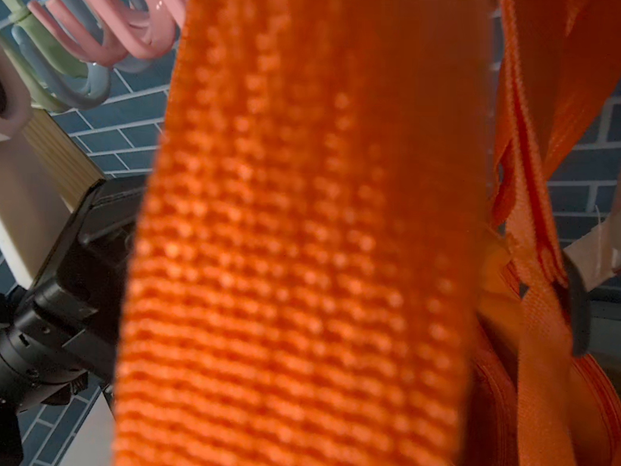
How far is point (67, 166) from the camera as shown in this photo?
36.9 cm

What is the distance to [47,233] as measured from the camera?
183 millimetres

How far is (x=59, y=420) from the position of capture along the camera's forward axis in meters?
0.708

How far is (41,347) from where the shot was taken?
0.560 ft

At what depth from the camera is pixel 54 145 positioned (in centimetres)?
36.0

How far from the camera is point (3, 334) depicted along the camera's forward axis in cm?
17.6

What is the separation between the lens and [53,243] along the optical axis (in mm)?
183

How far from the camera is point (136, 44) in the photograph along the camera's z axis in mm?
176
